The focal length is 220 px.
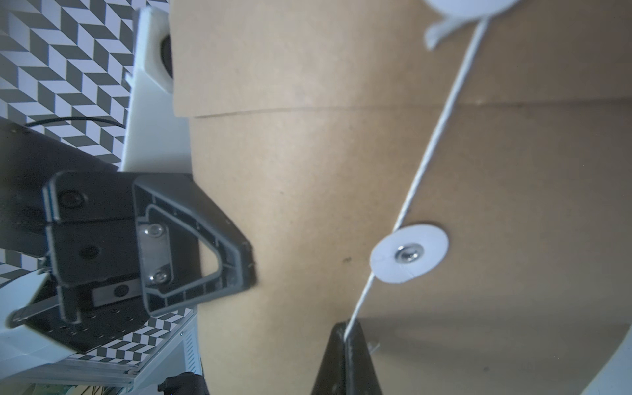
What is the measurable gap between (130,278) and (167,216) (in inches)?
1.93

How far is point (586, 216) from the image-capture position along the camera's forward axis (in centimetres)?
6.6

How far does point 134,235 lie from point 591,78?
172mm

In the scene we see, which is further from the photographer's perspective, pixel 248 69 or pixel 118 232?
pixel 118 232

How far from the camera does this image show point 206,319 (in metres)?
0.100

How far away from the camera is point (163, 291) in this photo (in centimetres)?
9.8

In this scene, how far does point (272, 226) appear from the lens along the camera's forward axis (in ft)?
0.240

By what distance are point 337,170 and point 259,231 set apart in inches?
1.32

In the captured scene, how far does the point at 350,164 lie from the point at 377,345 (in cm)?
7.2

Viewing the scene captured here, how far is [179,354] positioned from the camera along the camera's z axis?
531mm

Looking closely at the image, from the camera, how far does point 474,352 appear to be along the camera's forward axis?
0.098m

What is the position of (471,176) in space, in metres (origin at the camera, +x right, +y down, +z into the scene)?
(0.041, -0.008, 0.064)

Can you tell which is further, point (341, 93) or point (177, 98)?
point (177, 98)

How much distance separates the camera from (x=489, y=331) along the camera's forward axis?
0.306 feet

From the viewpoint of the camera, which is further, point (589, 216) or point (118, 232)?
point (118, 232)

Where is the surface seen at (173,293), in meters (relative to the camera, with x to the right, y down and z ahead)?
(-0.071, 0.036, 0.098)

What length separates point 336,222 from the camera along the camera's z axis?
72mm
